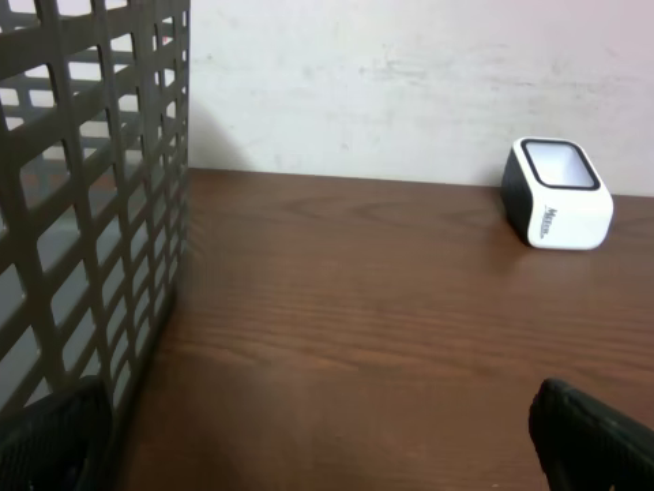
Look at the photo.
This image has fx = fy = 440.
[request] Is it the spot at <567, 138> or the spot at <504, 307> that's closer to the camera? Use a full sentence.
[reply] Of the spot at <567, 138> and the spot at <504, 307>, the one in front from the camera's view is the spot at <504, 307>.
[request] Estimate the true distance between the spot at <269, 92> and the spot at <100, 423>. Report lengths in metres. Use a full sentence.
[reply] Between the spot at <269, 92> and the spot at <100, 423>, the distance is 0.487 meters.
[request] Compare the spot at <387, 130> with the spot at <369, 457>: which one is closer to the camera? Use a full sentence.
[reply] Of the spot at <387, 130> and the spot at <369, 457>, the shallower in depth is the spot at <369, 457>.
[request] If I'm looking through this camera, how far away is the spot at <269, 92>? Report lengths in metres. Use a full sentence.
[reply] The camera sees the spot at <269, 92> at a depth of 0.529 meters.
